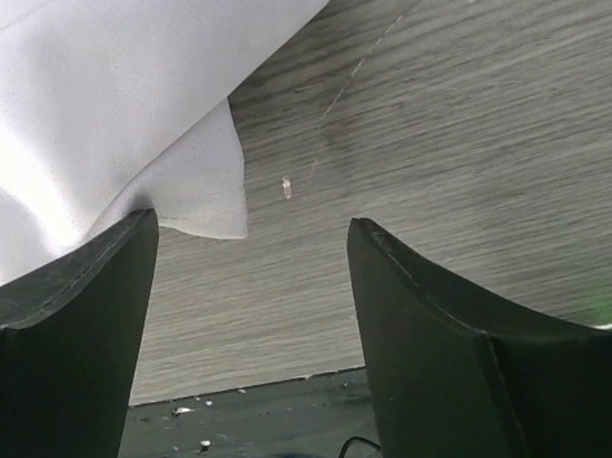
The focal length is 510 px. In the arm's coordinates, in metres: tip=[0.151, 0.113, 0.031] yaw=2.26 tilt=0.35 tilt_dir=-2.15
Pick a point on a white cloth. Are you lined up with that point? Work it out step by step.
White cloth: at (56, 18)
Spot straight below the gripper: (258, 190)
Offset right in the image ≈ -0.052 m
Offset up in the image ≈ 0.057 m
Image right, in the arm's axes = (cos(yaw), sin(yaw)) = (cos(2.26), sin(2.26)) = (-0.636, 0.772)
Image up, in the arm's axes = (-sin(yaw), cos(yaw)) = (-0.772, -0.636)
Move = offset right × image right + offset up × image up = -0.052 × (-0.636, 0.772) + 0.057 × (-0.772, -0.636) = (-0.011, -0.076) m
New position = tip + move = (0.151, 0.113) + (-0.011, -0.076) = (0.140, 0.037) m
Length of the move = √((-0.011)² + (-0.076)²) = 0.077 m
Lined up (within 0.02 m)? 0.077 ≥ 0.02, so no
